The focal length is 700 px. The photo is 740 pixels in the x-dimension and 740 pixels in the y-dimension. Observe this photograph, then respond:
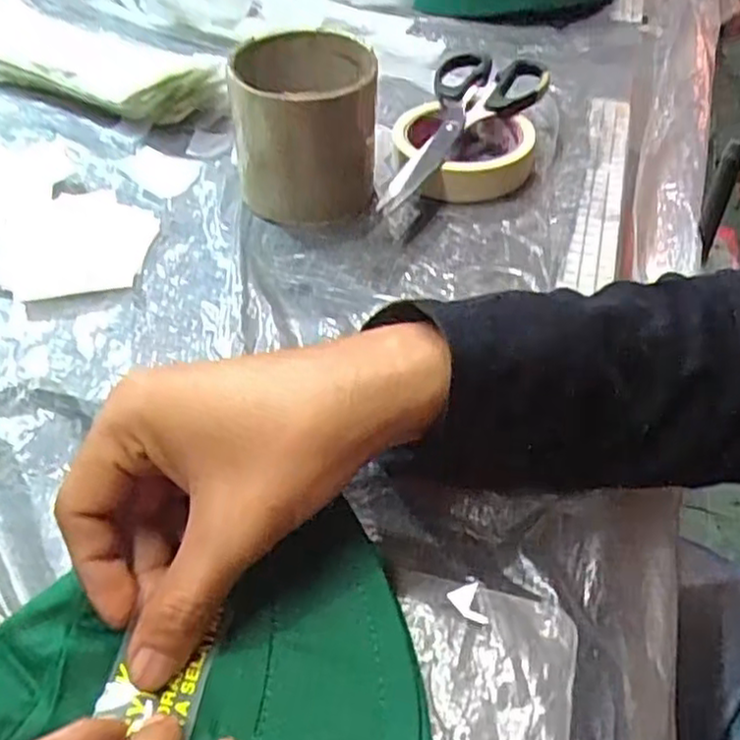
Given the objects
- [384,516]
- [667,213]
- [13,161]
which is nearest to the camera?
[384,516]

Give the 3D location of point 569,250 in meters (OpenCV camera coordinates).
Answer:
(0.122, -0.073, 0.428)

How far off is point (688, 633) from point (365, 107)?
387 millimetres

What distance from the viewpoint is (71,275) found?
414mm

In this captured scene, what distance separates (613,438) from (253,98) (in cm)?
26.8

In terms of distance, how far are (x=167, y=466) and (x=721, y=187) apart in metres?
0.353

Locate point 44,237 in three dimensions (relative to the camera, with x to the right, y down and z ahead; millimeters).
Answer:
(-202, -82, 438)

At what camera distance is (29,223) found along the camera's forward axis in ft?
1.464

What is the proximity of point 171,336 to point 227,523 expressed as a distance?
172 millimetres

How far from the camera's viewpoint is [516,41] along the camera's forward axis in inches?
26.01

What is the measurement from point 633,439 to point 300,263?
22.1 centimetres

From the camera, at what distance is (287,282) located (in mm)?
413

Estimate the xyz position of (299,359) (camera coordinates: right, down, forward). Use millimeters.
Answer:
(-25, -4, 249)

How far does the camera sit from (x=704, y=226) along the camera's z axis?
0.430 meters

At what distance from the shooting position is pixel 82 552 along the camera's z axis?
9.69 inches

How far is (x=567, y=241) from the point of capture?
43.3 centimetres

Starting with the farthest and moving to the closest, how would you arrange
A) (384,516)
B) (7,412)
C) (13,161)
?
(13,161), (7,412), (384,516)

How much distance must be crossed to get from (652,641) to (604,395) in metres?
0.100

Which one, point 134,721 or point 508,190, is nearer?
point 134,721

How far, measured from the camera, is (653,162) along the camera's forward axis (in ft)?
1.572

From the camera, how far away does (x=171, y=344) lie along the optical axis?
0.378 meters

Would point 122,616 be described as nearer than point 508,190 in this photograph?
Yes

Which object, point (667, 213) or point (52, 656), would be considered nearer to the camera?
point (52, 656)
